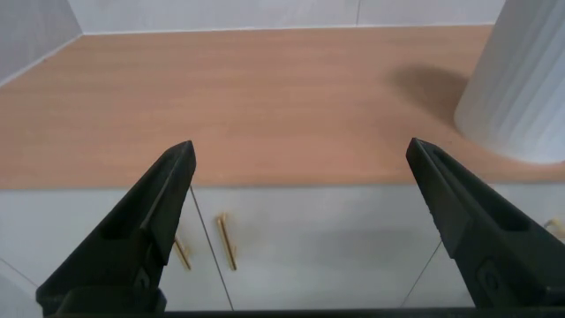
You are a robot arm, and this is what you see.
Query: How far back from the lens is the cabinet fronts at pixel 308,238?
Result: The cabinet fronts at pixel 308,238 sits about 19.0in away.
Query: Estimate, in the real 3D scene, the distance from the cabinet fronts at pixel 308,238 to the surface at 439,117.
Result: About 11.5in apart.
Query: depth of the surface at 237,256
Result: Approximately 20.5in.
Query: which one is more distant the surface at 549,108 or the surface at 19,114
Result: Farther: the surface at 19,114
Query: I'd like to know the distance between the surface at 549,108 and the surface at 19,114.
Result: Best guess: 31.2in.
Query: Tell me the distance between the surface at 263,29 and the surface at 237,256.
Result: Approximately 24.4in.
Query: Of the surface at 263,29 and the surface at 237,116, which is a longer way from the camera?
Result: The surface at 263,29 is further away.
